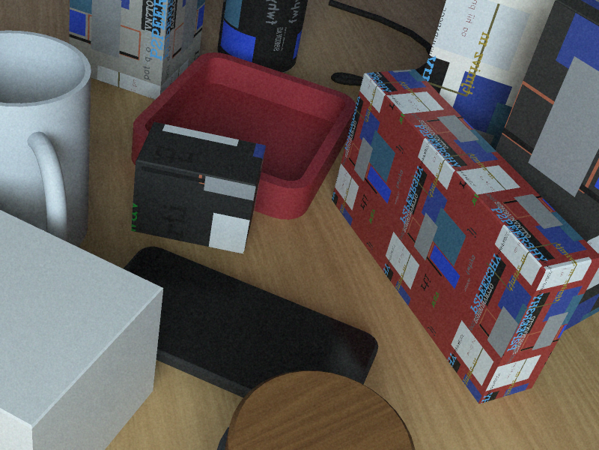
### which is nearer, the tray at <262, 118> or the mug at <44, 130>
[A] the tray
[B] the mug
[B] the mug

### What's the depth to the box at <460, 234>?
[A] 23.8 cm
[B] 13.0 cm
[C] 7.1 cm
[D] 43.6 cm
[D] 43.6 cm

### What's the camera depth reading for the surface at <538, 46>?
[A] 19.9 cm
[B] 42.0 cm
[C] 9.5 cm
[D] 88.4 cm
[B] 42.0 cm

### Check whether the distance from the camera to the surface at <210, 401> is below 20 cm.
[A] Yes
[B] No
[B] No

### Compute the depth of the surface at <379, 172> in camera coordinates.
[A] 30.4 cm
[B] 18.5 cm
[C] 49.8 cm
[C] 49.8 cm

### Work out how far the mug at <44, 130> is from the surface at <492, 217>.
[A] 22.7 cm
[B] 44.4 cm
[A] 22.7 cm

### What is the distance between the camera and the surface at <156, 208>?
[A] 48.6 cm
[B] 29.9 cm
[A] 48.6 cm

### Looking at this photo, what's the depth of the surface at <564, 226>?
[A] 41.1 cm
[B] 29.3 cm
[A] 41.1 cm

